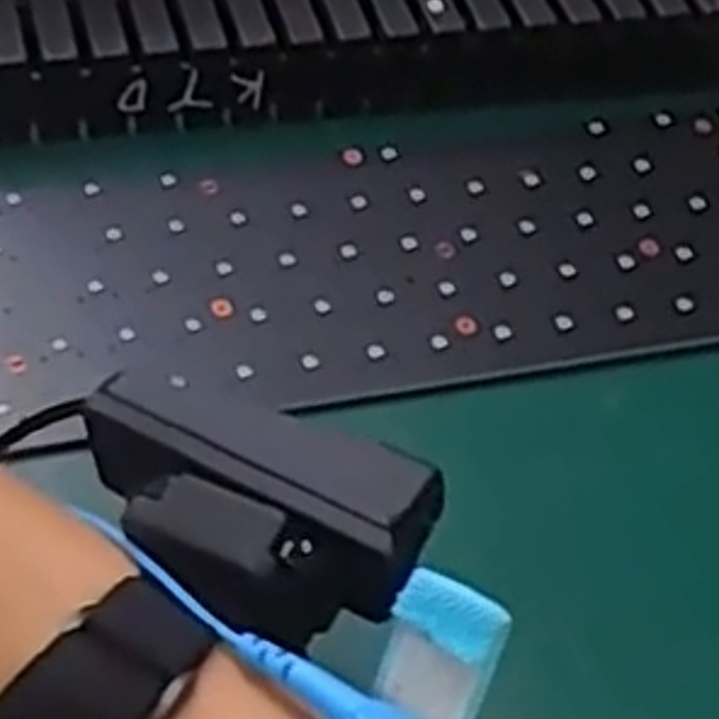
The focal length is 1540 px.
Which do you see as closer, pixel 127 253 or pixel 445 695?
pixel 445 695

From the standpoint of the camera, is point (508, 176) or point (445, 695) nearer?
point (445, 695)

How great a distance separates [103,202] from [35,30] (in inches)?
2.68

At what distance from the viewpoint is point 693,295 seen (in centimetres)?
46.8

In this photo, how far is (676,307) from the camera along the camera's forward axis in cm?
46.4

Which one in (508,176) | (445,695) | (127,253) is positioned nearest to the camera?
(445,695)

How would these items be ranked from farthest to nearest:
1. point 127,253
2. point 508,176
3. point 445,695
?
point 508,176, point 127,253, point 445,695

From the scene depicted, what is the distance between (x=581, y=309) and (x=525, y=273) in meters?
0.019

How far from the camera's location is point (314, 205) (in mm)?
464

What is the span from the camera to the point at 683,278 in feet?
1.548

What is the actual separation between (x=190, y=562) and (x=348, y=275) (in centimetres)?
17.4

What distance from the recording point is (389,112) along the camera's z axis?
50.0cm

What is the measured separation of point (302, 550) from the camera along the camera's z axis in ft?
0.983

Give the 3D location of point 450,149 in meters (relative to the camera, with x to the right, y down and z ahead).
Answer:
(0.028, -0.066, 0.493)

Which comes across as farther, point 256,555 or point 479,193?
point 479,193

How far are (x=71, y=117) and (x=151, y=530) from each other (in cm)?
20.7

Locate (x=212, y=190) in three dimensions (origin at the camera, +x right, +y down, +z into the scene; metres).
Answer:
(-0.044, -0.051, 0.463)

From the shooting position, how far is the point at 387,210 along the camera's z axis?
47.0 centimetres

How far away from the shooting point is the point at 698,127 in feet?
1.705

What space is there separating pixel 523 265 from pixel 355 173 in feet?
0.190

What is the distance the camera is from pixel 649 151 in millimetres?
506

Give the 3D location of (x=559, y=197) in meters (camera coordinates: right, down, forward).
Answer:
(0.061, -0.050, 0.485)

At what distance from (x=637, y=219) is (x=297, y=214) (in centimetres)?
10.5
